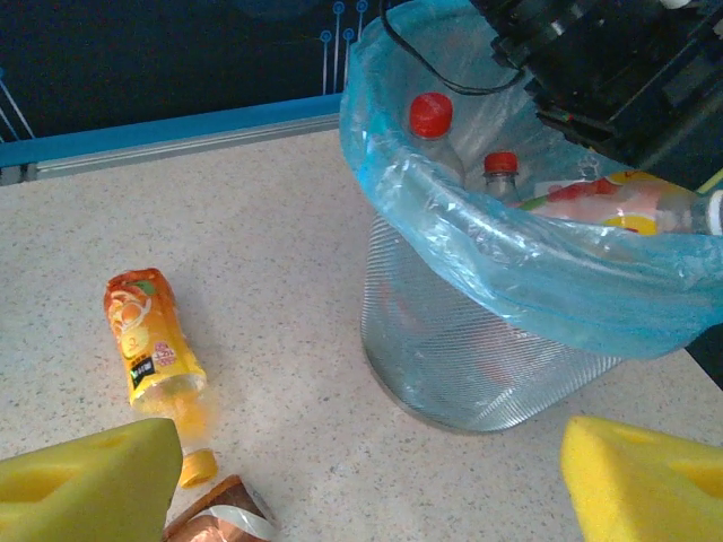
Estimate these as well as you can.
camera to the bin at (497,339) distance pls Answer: 26 centimeters
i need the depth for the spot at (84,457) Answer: 7 centimeters
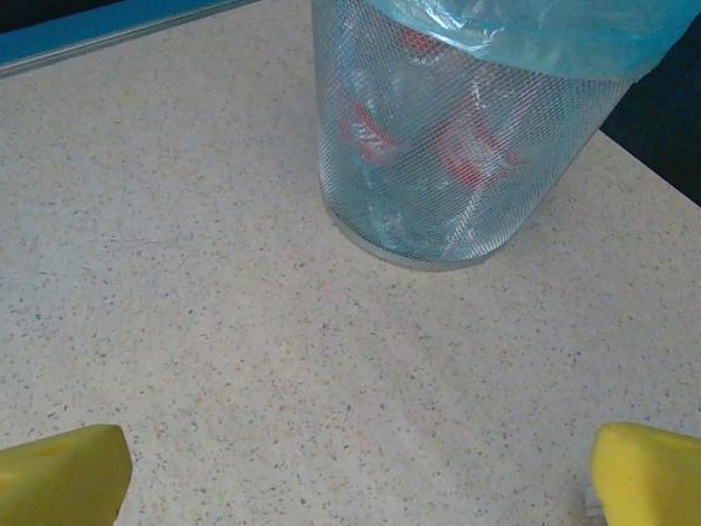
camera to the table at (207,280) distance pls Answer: 41 centimeters
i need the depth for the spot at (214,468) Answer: 33 centimeters
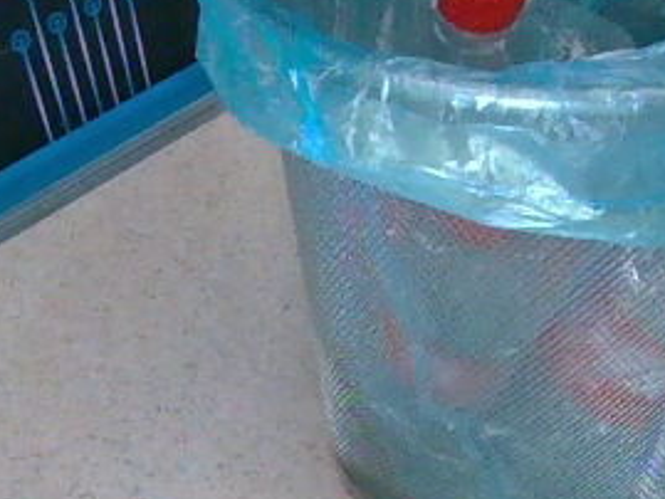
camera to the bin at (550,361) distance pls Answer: 36 centimeters
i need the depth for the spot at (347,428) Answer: 48 centimeters
